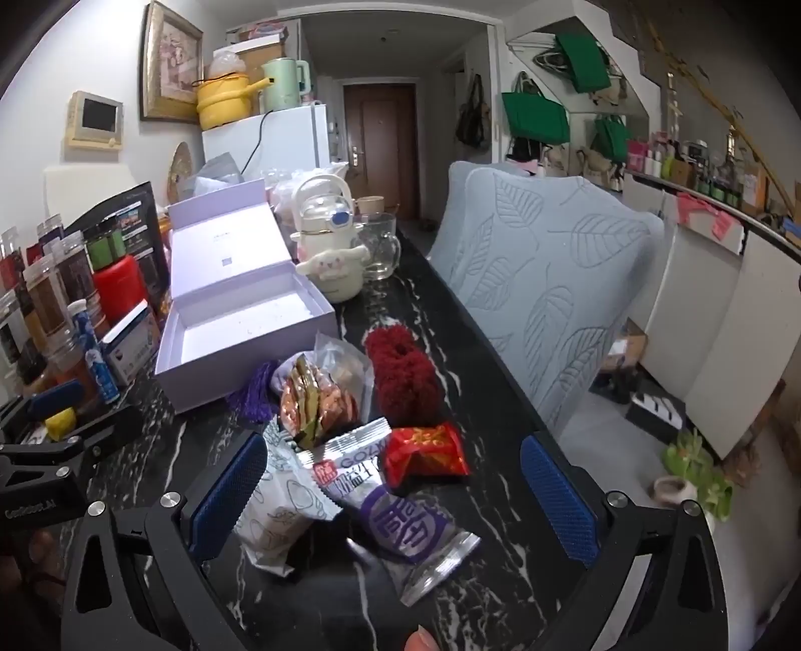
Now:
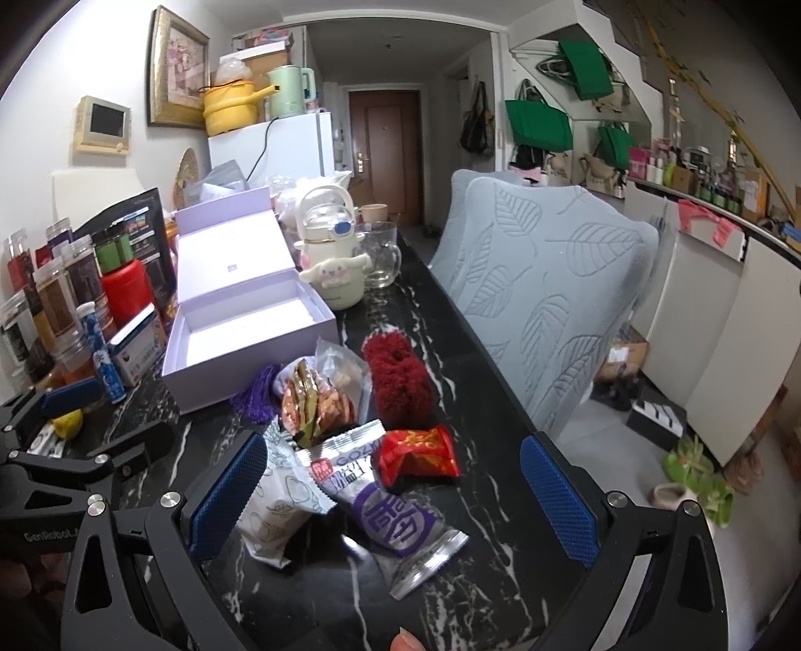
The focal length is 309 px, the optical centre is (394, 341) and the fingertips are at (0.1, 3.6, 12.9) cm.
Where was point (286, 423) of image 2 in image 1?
[285, 423]
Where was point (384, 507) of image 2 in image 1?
[394, 512]
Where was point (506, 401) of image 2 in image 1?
[513, 396]
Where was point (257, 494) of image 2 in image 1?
[256, 500]
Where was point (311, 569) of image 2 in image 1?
[316, 576]
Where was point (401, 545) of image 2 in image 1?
[411, 550]
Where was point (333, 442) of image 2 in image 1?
[336, 442]
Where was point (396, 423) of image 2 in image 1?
[401, 420]
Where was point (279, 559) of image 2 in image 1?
[282, 567]
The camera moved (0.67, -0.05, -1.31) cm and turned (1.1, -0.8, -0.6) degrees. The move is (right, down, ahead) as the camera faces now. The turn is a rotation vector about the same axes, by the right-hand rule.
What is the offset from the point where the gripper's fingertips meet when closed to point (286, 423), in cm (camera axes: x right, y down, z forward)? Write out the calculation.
Same point in image 1: (285, 423)
Lens distortion: small
Corrected for the turn = (285, 423) rotated by (-1.1, 0.8, 0.6) degrees = (288, 428)
Parallax in y = 428 - 423 = 5 px, too small to triangulate
Depth by eye ≈ 22.3 cm
Right of the camera ≈ -8.4 cm
Down from the camera ≈ 6.4 cm
From the fingertips = (right, down, depth) - fingertips = (-8.4, 6.4, 22.3) - (0.1, 3.6, 12.9) = (-8.5, 2.8, 9.4) cm
Between the fingers? no
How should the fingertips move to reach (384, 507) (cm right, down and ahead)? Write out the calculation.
Same point in image 1: (394, 512)
Lens distortion: significant, but it mostly cancels in the depth
Corrected for the turn = (394, 512) rotated by (-1.1, 0.8, 0.6) degrees = (396, 520)
Parallax in y = 520 - 507 = 13 px
Pixels from centre = 520 - 341 = 179 px
Depth = (focal length × move down - pixels from centre × move ahead) / parallax = (309 × (-0.05) - 179 × (-1.31)) / 13 = (-15.45 - (-234.49)) / 13 = 219.04 / 13 = 16.8 cm
Right of the camera ≈ -0.6 cm
Down from the camera ≈ 10.1 cm
From the fingertips = (right, down, depth) - fingertips = (-0.6, 10.1, 16.8) - (0.1, 3.6, 12.9) = (-0.7, 6.5, 3.9) cm
Between the fingers? no
